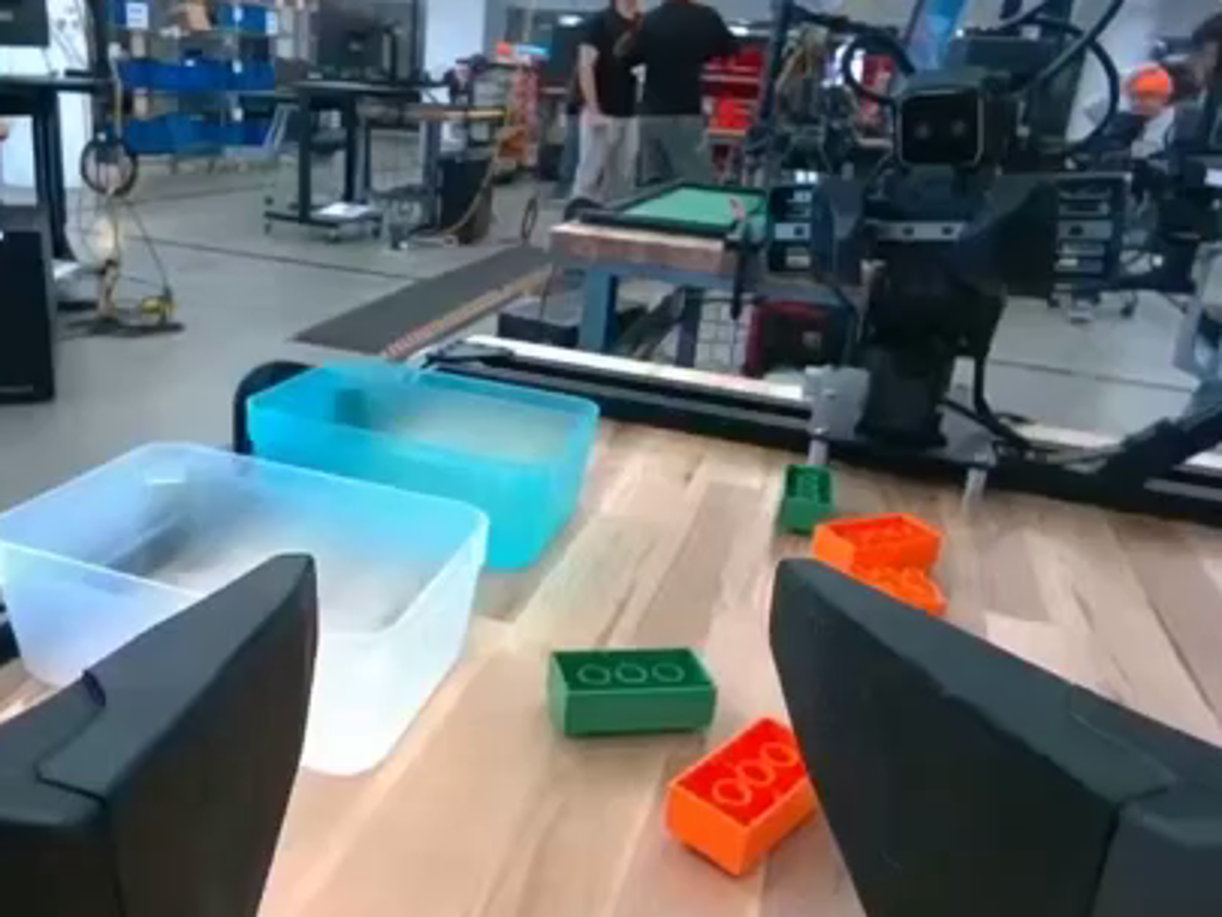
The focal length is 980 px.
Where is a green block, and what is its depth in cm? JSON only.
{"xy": [620, 689], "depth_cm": 39.4}
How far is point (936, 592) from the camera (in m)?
0.516
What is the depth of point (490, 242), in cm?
489.8
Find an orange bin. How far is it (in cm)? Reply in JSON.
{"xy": [740, 794], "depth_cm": 33.8}
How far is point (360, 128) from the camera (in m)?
4.822
